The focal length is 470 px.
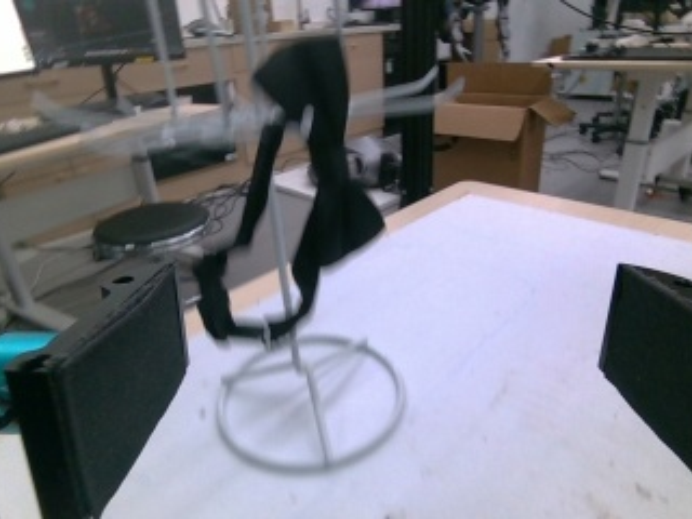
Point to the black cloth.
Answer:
[318, 161]

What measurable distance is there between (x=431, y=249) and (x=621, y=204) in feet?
5.969

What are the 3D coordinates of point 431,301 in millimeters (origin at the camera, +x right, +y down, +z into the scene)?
(83, 41, 457)

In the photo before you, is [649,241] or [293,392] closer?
[293,392]

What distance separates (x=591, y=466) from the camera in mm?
283

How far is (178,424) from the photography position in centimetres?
33.3

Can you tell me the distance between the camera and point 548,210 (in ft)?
2.111

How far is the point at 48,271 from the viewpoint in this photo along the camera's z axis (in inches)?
79.59

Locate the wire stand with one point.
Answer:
[303,357]

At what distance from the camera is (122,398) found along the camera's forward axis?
0.227 feet

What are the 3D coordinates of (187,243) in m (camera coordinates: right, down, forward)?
(-0.416, -0.042, 1.230)

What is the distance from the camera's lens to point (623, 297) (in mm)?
90

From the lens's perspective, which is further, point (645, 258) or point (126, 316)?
point (645, 258)

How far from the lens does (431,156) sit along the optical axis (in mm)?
2107

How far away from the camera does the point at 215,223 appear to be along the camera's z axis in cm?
244.0

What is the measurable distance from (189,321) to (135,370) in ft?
1.363

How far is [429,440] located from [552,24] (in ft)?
17.923

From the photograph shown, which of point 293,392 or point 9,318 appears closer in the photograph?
point 293,392

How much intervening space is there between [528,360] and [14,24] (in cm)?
173.6
